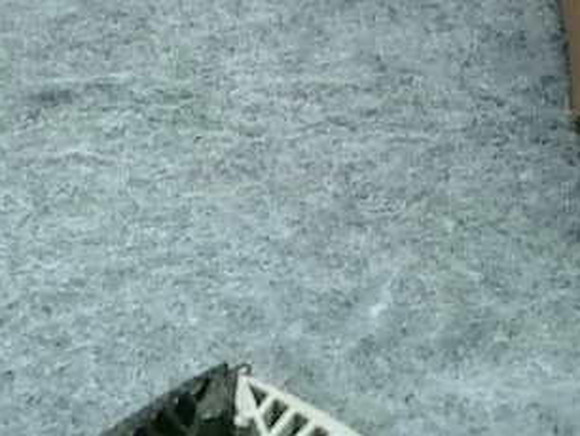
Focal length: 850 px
Operator: Estimate, in the real 3D scene, the distance from point x=338, y=101 to point x=563, y=368. Give it in cm. Number only.
Robot: 7.8
Operator: Estimate, in the real 3D scene, the distance from point x=336, y=99 to point x=54, y=59. Give it in cm. Number only.
Robot: 6.8
Operator: Estimate, in the real 3D scene, the distance from point x=514, y=203 to point x=317, y=54. Give it in cm. Number only.
Robot: 5.9
Operator: camera to point x=338, y=101 distance pls
Give it in cm. Number only.
Robot: 20.0
Operator: Give me the range from the camera to point x=54, y=59. Give it in cm. Number only.
Robot: 20.5
